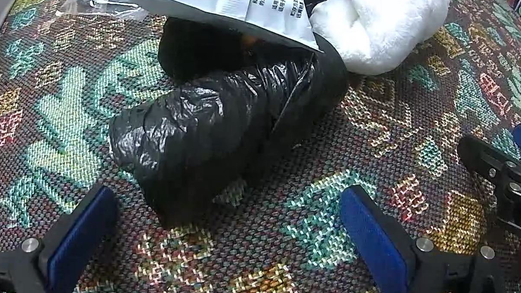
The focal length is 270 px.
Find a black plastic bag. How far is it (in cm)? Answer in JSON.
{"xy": [223, 127], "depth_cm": 8.8}
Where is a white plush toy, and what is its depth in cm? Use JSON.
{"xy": [395, 6], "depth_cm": 10.9}
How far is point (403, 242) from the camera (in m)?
0.064
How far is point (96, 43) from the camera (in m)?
0.176
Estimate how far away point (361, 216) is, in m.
0.086
